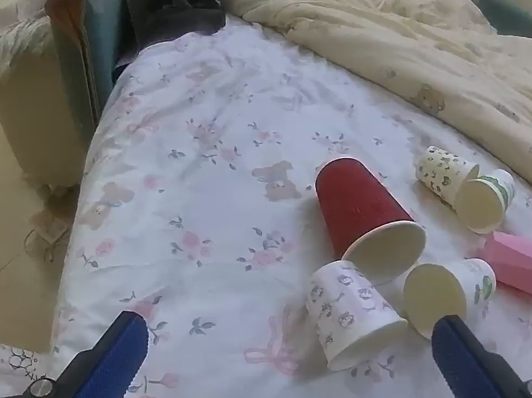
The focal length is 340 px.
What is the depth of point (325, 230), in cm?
35.9
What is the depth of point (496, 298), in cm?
32.1
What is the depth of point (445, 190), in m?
0.397
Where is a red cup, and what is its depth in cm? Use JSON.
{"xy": [370, 228], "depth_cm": 27.2}
